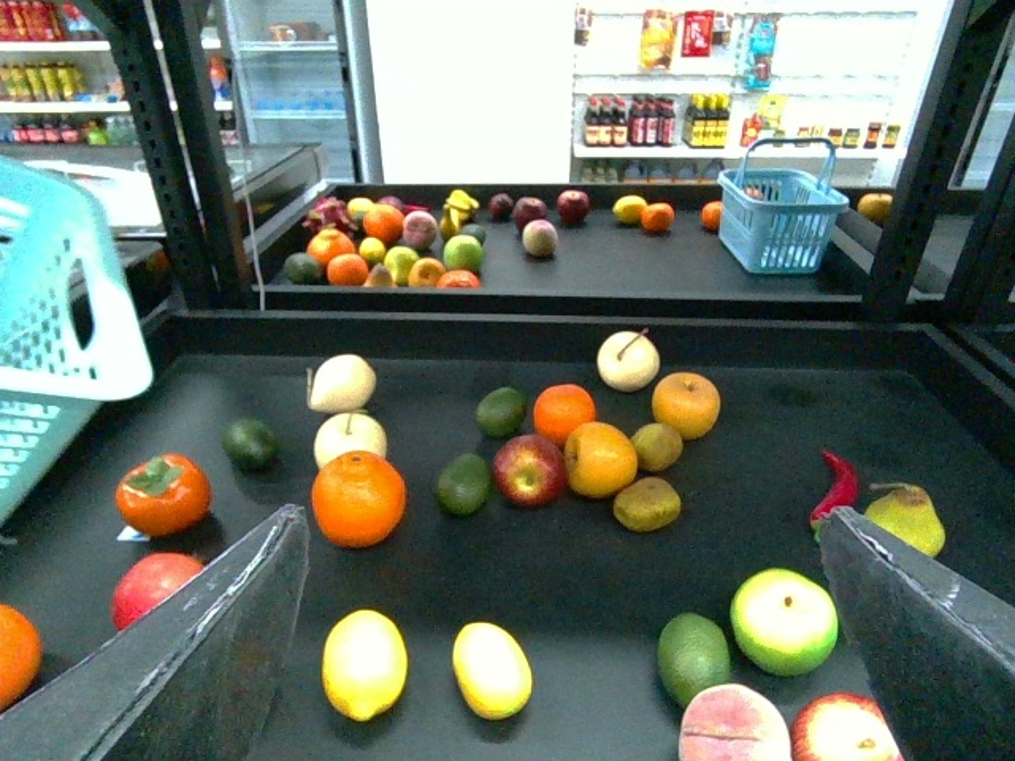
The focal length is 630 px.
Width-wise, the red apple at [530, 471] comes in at 8.1 cm.
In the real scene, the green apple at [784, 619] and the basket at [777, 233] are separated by 102.3 cm, point to point.
